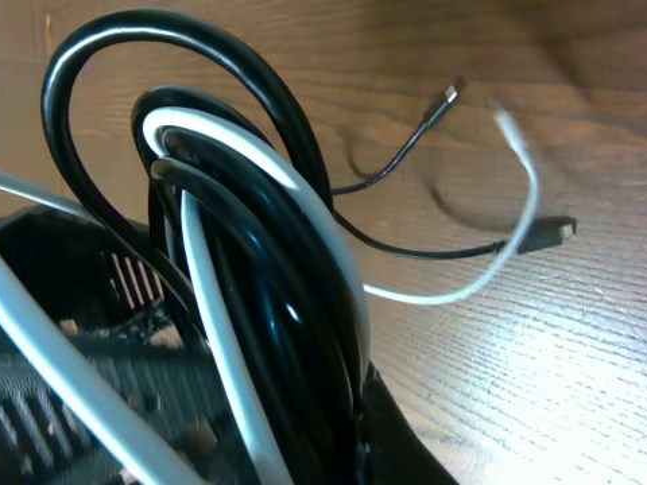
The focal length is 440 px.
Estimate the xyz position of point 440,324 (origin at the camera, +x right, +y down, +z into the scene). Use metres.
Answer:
(0.073, 0.051, 0.277)

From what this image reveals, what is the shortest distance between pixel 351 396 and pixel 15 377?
0.07m

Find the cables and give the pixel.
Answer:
(271,271)

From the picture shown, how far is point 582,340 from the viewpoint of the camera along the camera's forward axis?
0.723 ft

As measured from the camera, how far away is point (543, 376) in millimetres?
236

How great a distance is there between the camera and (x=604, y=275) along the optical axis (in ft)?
0.69

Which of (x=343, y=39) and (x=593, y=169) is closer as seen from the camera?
(x=593, y=169)

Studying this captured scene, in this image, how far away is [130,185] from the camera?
60.3cm

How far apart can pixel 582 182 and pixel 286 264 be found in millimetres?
189

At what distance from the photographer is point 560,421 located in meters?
0.23

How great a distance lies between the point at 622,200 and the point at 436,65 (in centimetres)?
12.2

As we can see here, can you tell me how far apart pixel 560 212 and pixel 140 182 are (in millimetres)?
510

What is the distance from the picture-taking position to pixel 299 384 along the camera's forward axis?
7.7 cm

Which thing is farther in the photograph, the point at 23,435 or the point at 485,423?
the point at 485,423

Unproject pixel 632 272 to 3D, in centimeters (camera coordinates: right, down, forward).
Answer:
(14.0, 1.4, 20.2)

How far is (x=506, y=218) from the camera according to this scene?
0.786 ft

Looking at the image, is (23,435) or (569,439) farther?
(569,439)

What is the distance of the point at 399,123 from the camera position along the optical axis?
28.0 centimetres
